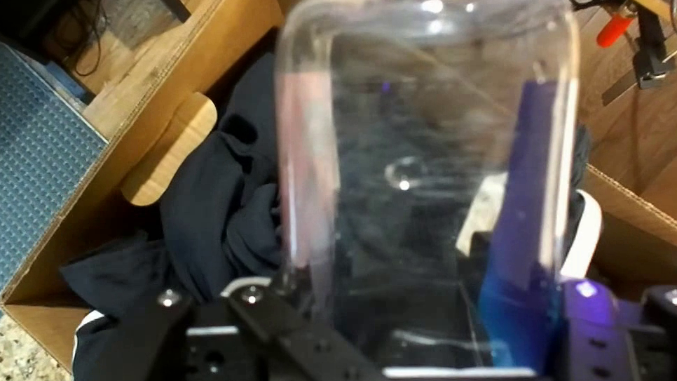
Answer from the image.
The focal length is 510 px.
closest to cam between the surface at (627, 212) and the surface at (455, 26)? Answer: The surface at (455, 26).
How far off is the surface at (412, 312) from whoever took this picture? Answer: 16.8 cm, roughly.
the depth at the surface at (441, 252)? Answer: 16.9 cm.
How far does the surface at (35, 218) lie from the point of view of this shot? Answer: It's about 152.4 cm away.
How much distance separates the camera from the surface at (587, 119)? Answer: Maybe 147.1 cm.
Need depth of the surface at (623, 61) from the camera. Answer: The surface at (623, 61) sits about 148.1 cm away.
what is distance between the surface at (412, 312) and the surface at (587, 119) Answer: Best guess: 147.8 cm.
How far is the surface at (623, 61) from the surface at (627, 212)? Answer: roughly 132.0 cm
